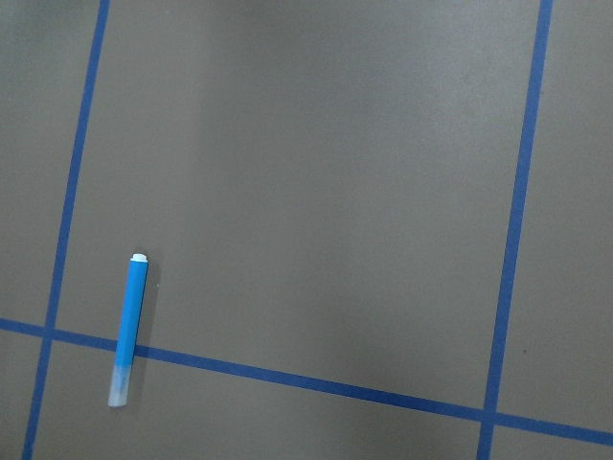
[request] depth of pixel <281, 303>
Use centimetres.
[reply] approx. 38.5 cm
[request] What's the distance from my viewpoint to pixel <259, 331>? Use centimetres.
[reply] approx. 38.6 cm
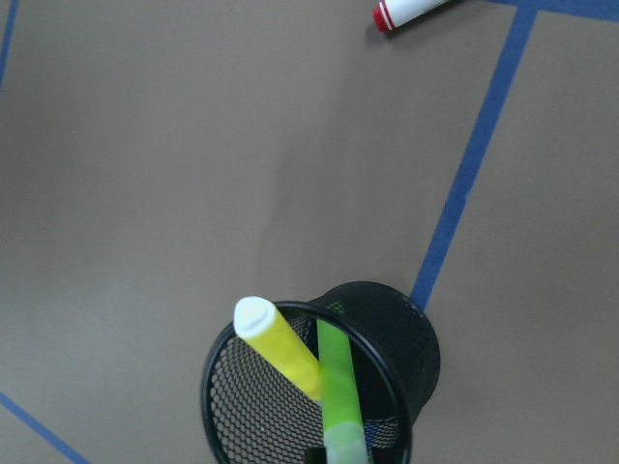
[request] depth of pixel <469, 381>
Use centimetres.
[reply] approx. 26.1 cm
[request] What's the distance from my viewpoint to pixel <162, 220>? Use centimetres.
[reply] approx. 35.5 cm
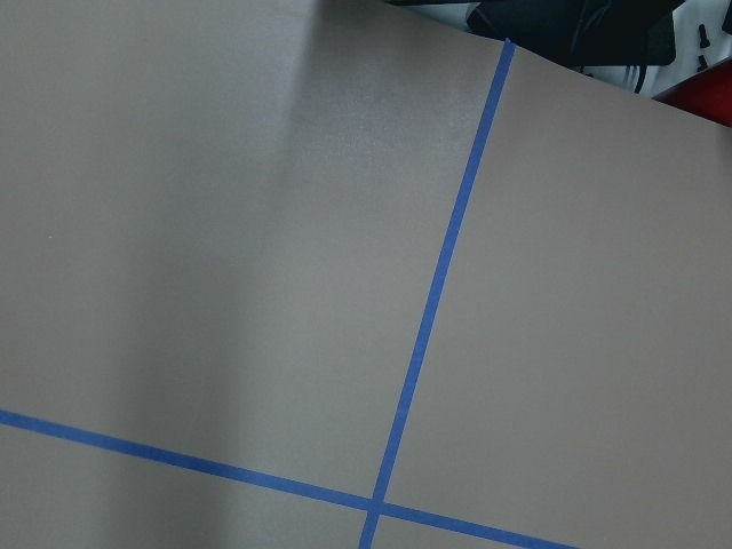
[request] depth of pixel <262, 259>
Use centimetres.
[reply] approx. 42.2 cm
[request] What's the distance from my viewpoint to pixel <395, 430>? Use centimetres.
[reply] approx. 43.4 cm
